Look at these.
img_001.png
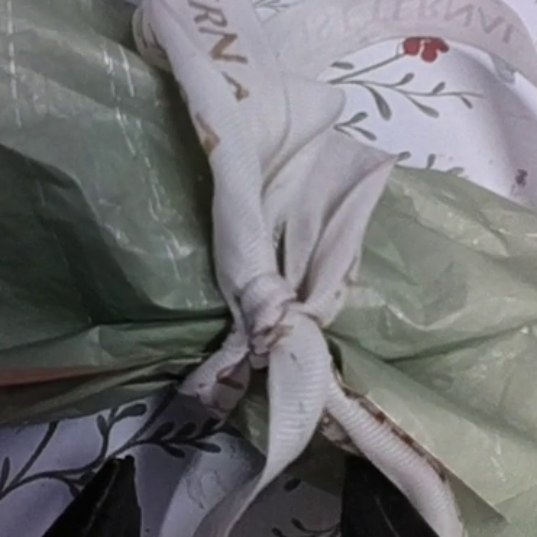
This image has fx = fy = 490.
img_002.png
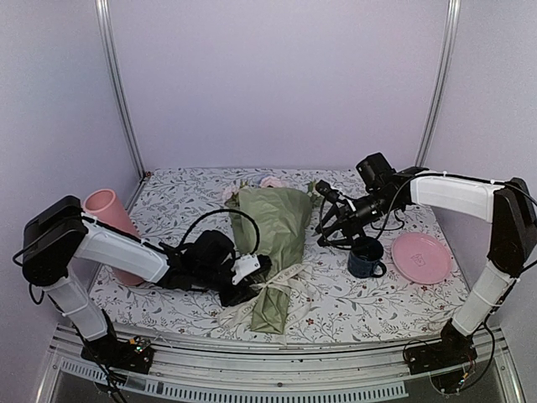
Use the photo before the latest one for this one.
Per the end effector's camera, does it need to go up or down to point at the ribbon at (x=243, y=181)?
Up.
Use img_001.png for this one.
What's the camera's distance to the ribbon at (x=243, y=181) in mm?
76 mm.
